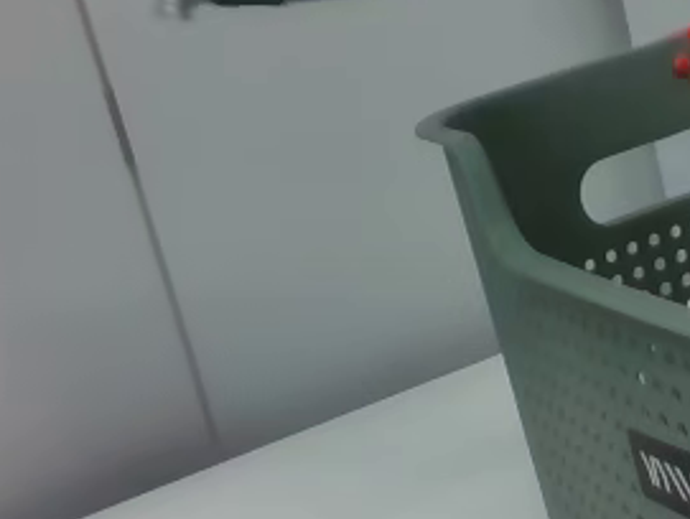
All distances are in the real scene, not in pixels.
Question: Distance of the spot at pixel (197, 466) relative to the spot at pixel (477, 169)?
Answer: Just about 18.1 inches.

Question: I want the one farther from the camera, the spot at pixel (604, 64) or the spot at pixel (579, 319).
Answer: The spot at pixel (604, 64), by depth.

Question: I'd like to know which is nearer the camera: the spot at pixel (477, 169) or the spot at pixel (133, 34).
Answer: The spot at pixel (477, 169), by the look of it.

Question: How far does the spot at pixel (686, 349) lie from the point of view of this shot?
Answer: 15.4 inches from the camera.

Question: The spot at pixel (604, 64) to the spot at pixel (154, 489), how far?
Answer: Looks like 17.2 inches.

